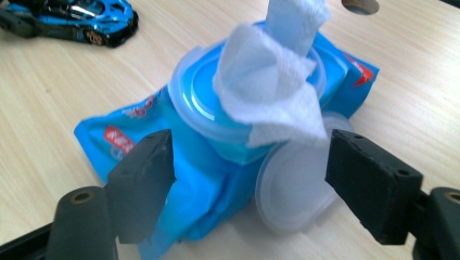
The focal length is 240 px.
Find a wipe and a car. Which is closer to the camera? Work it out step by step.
Wipe: pixel (267, 95), depth ≈ 11.8 cm
Car: pixel (94, 22), depth ≈ 26.0 cm
Comparison: 11.8 < 26.0
Closer to the camera: wipe
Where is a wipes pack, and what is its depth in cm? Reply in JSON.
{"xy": [217, 165], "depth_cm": 14.3}
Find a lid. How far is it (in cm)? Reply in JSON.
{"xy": [296, 195], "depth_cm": 14.6}
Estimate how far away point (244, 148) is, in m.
0.129
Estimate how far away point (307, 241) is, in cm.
17.1
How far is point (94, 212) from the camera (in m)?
0.058
